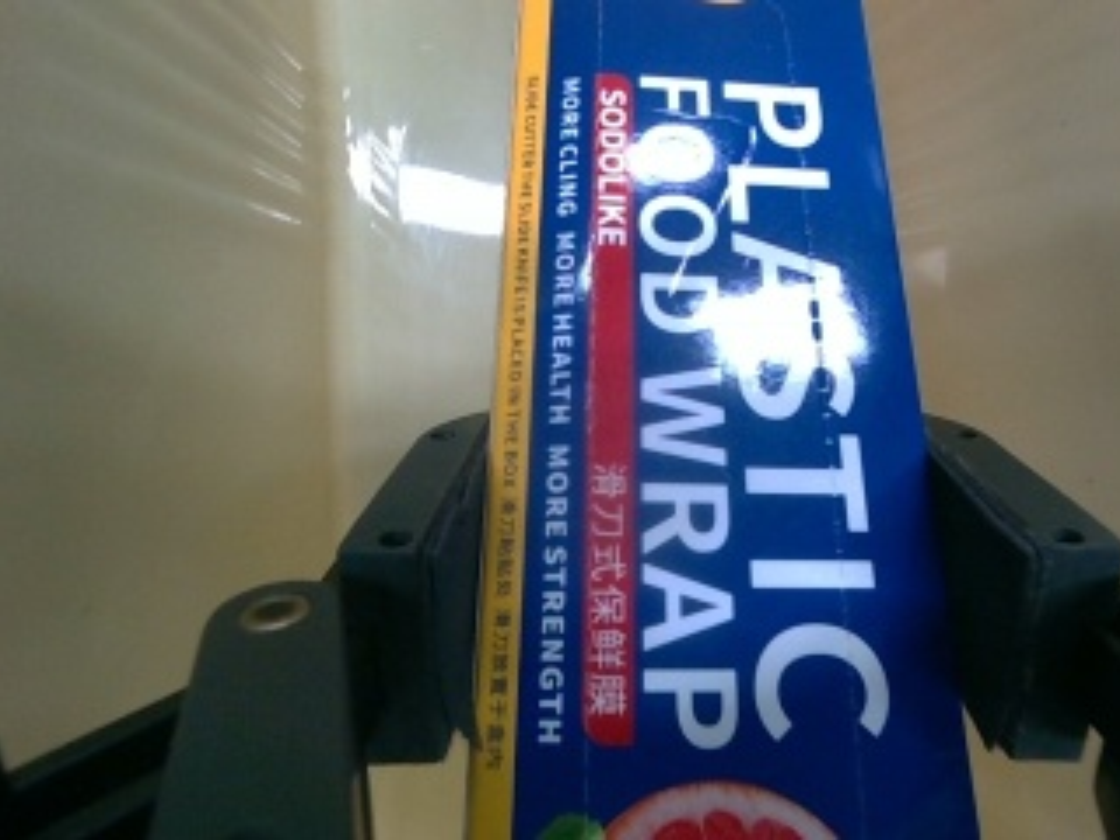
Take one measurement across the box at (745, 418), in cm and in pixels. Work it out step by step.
Real size ≈ 5.1 cm
Edges: (495, 418), (918, 418)
Size in pixels = 918 − 495 = 423 px
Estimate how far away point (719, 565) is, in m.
0.082
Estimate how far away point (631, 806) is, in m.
0.072
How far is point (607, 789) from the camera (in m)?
0.072
